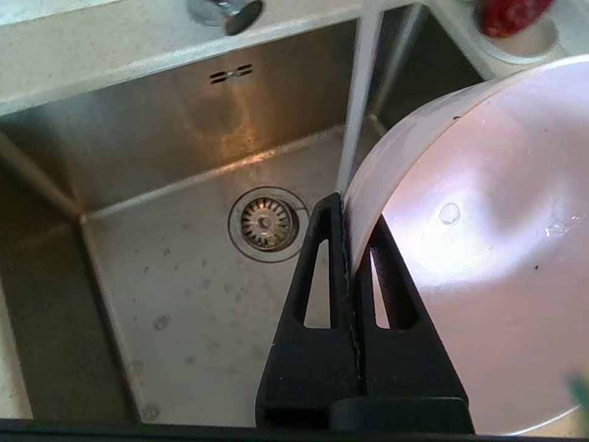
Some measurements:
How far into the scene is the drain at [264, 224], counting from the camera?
56.3cm
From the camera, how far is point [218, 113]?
48.7cm
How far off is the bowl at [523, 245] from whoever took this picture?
19.3cm
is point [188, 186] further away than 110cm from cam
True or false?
false
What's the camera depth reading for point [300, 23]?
43.1cm
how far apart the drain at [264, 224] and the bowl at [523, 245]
40.3cm
